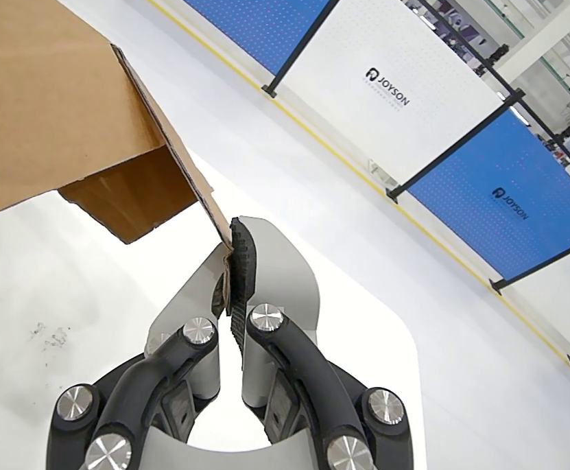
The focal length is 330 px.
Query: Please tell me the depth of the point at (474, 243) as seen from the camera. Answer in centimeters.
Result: Around 319 cm.
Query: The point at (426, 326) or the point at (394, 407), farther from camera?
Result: The point at (426, 326) is farther.
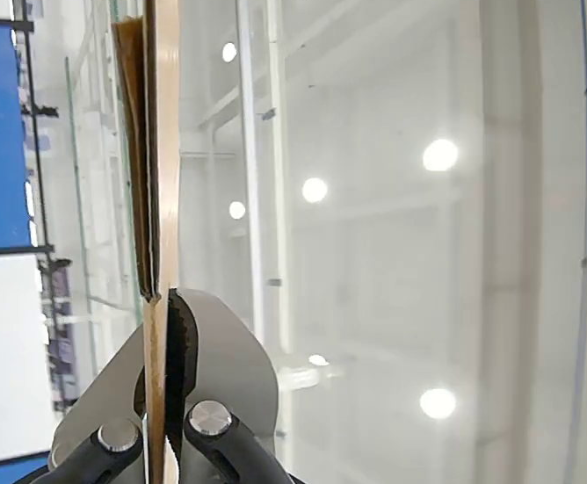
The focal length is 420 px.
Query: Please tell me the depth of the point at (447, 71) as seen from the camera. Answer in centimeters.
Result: Around 375 cm.
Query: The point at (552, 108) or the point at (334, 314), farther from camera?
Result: The point at (334, 314) is farther.
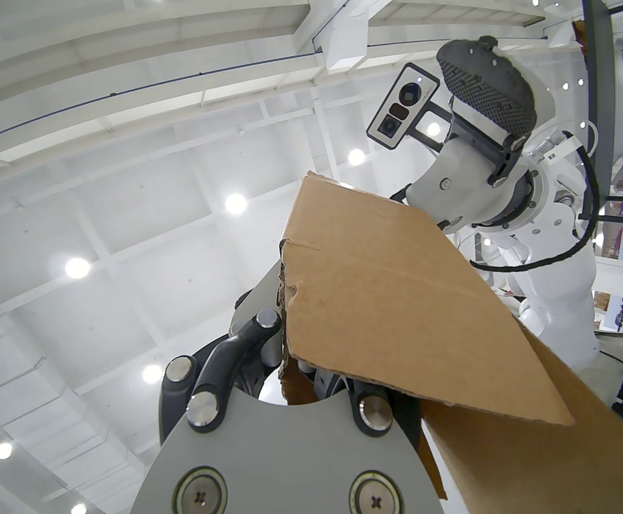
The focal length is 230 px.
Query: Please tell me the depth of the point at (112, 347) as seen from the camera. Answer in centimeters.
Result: Around 406 cm.
